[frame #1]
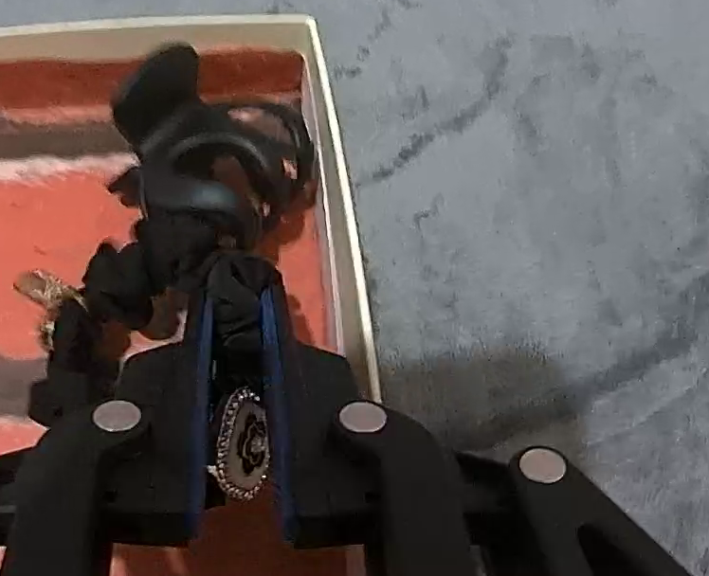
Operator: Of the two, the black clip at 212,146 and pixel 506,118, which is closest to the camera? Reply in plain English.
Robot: The black clip at 212,146 is nearer the lens.
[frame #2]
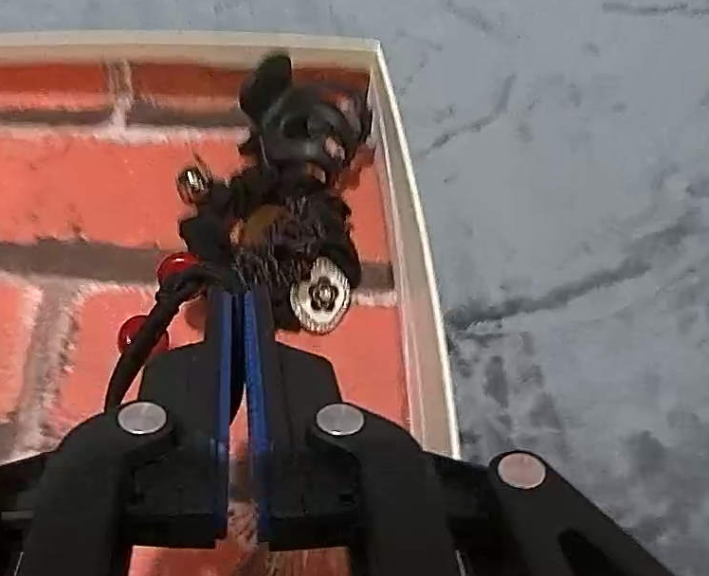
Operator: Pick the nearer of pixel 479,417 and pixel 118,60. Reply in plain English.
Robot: Pixel 479,417, by the look of it.
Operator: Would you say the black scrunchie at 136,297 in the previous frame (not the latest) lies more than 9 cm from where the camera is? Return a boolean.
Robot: true
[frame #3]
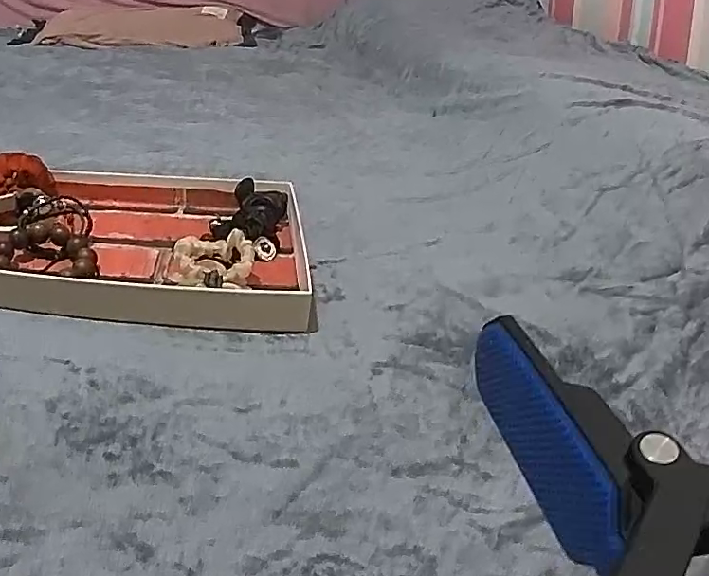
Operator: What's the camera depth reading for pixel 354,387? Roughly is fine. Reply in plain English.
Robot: 39 cm.
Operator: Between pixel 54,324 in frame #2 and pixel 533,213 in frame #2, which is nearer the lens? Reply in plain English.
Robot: Pretty sure it's pixel 54,324 in frame #2.
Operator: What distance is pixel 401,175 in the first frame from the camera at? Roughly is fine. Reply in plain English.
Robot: About 18 cm.
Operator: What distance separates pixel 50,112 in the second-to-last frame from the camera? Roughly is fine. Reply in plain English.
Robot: Looks like 24 cm.
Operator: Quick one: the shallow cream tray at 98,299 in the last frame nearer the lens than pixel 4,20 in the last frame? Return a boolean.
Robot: true
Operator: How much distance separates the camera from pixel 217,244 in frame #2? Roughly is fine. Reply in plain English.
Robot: It's 19 cm away.
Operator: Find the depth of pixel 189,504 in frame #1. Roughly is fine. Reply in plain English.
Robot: Looks like 7 cm.
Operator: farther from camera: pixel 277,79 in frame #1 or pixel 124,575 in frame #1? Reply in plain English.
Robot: Pixel 277,79 in frame #1 is the farther one.
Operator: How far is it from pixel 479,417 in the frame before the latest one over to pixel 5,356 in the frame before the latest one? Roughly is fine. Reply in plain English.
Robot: I get 16 cm.
